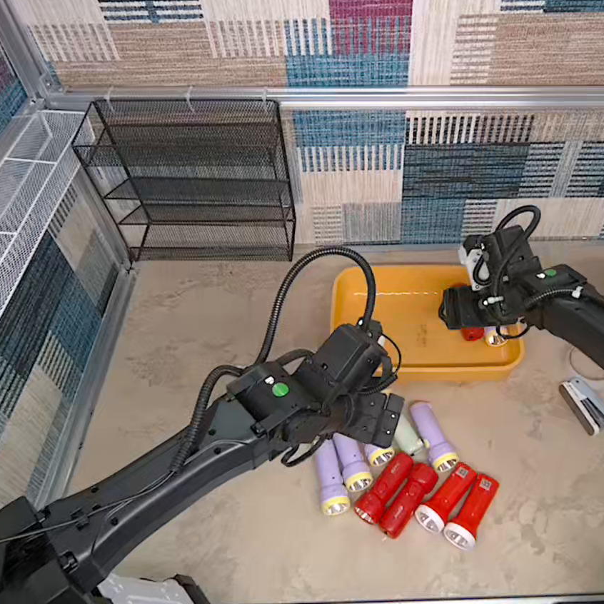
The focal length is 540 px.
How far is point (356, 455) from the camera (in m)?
0.883
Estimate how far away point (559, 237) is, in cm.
126.2
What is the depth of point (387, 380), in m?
0.601
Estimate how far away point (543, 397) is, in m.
1.001
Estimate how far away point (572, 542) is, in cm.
83.2
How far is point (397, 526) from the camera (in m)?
0.821
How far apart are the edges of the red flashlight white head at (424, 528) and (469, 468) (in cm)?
11.7
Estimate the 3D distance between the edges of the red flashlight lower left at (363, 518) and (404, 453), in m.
0.119
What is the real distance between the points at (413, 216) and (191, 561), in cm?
79.0
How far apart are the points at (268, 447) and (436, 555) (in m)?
0.449
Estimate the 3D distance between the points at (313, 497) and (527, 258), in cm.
50.0
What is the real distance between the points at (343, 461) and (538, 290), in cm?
43.5
